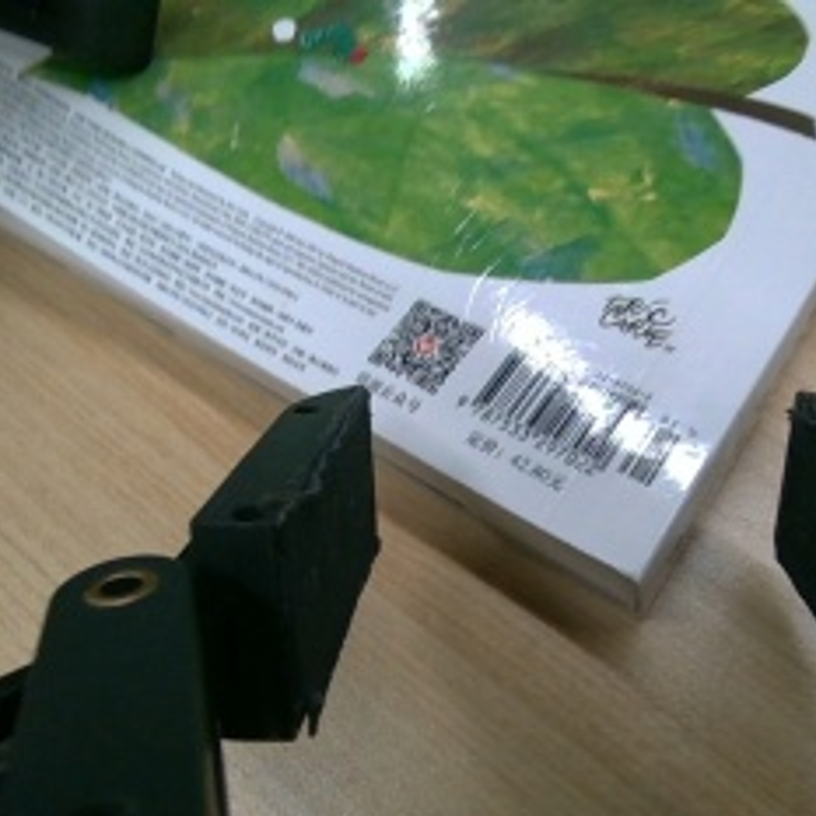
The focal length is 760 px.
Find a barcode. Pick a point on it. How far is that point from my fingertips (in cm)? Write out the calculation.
Where the fingertips would meet: pixel (577, 464), depth ≈ 11.2 cm
Barcode: pixel (576, 415), depth ≈ 11.7 cm
Forward = object depth - fingertip depth = 11.7 - 11.2 = 0.5 cm
Right of the fingertips ≈ 0.0 cm
Down from the fingertips ≈ -0.7 cm
Distance = sqrt(forward^2 + right^2 + down^2) = sqrt(0.5^2 + 0.0^2 + (-0.7)^2) = 0.9 cm
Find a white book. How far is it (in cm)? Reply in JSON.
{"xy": [499, 208], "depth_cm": 13.9}
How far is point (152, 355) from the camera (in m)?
0.15
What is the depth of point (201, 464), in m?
0.14
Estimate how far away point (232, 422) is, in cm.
13.9
